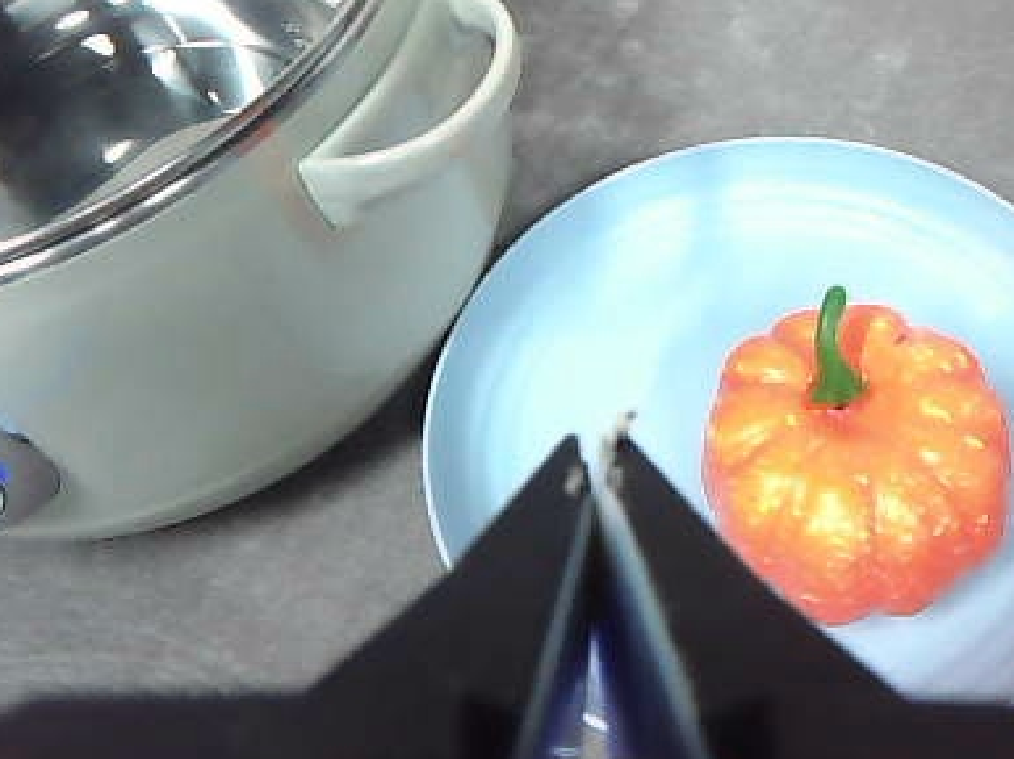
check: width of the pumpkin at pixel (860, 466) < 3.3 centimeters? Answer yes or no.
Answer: no
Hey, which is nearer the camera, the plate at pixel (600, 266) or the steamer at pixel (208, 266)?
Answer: That would be the steamer.
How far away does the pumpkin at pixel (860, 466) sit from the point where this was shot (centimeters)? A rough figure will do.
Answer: Close to 28 centimeters.
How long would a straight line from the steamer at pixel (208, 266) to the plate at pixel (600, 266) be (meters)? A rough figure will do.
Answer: I get 0.15 meters.
